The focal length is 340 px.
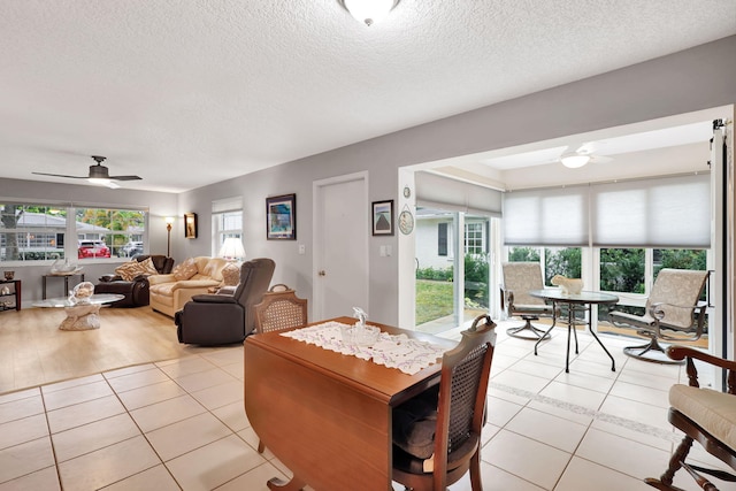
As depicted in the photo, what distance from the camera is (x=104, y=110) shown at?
9.74 ft

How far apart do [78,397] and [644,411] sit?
4353 mm

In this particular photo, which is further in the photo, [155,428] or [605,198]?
[605,198]

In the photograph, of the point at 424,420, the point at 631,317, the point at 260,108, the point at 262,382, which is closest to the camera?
the point at 424,420

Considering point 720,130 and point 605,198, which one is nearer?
point 720,130

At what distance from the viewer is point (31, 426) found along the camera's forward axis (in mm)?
2289

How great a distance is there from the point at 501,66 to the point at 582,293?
2667 mm

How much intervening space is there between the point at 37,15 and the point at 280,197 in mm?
3283

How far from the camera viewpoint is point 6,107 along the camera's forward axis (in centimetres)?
287

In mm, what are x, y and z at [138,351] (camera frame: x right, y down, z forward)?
(-2569, 1185, 3832)

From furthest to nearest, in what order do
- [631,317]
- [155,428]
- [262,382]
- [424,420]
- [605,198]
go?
1. [605,198]
2. [631,317]
3. [155,428]
4. [262,382]
5. [424,420]

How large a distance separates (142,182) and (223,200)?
5.76 ft

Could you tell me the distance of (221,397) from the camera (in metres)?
2.73

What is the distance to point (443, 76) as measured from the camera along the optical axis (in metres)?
2.36

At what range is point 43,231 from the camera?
652 centimetres

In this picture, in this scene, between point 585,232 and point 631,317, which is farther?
point 585,232

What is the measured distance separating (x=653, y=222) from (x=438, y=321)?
114 inches

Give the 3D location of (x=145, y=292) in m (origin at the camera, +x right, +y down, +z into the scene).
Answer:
(-4.14, 0.88, 6.37)

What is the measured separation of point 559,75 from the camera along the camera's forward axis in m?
2.35

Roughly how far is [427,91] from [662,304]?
10.9ft

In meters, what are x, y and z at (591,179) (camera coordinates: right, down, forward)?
(3.06, -0.90, 4.68)

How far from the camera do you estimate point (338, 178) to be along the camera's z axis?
412 centimetres

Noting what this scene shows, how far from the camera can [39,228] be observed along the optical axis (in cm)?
650
